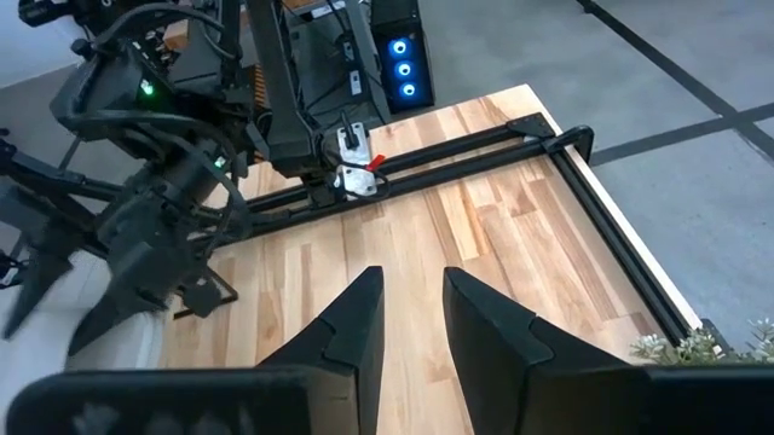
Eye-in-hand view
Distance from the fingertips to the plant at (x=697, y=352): 26.5 centimeters.
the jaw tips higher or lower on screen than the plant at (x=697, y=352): Higher.
